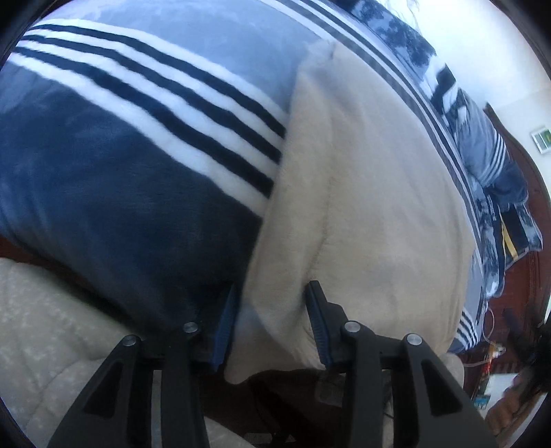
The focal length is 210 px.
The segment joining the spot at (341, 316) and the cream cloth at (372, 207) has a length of 0.098 m.
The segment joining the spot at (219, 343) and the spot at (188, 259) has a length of 0.041 m.
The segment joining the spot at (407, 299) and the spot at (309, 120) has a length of 0.171 m.
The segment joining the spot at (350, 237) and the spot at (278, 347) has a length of 0.085 m.
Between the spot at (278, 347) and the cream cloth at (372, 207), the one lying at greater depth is the cream cloth at (372, 207).
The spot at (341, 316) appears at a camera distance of 0.083 m.
